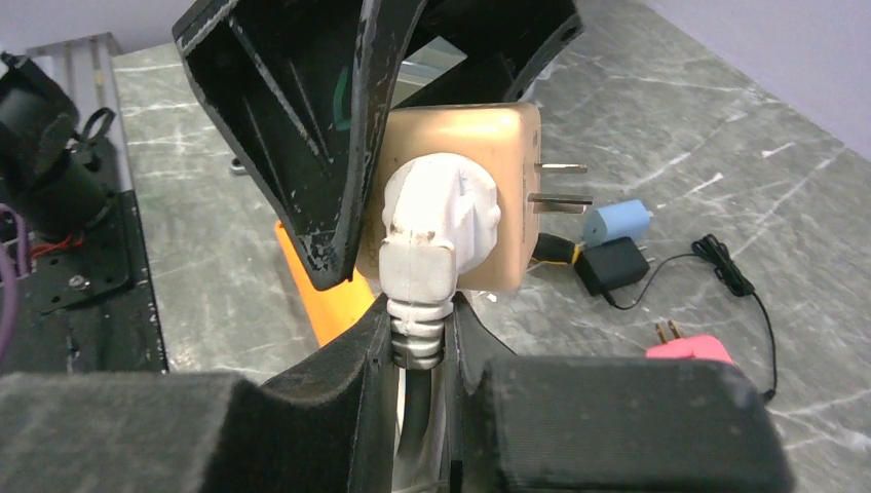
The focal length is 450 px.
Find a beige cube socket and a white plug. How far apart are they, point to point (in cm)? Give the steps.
Beige cube socket: pixel (488, 133), depth ≈ 12.0 cm
White plug: pixel (440, 216), depth ≈ 10.7 cm
Difference across the image ≈ 2.7 cm
Depth difference = 12.0 - 10.7 = 1.3 cm
Straight-line distance = √(difference across the image² + depth difference²) = √(2.7² + 1.3²) = 3.0 cm
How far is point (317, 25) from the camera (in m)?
0.12
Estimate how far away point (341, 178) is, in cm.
12.9
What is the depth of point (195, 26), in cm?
12.4
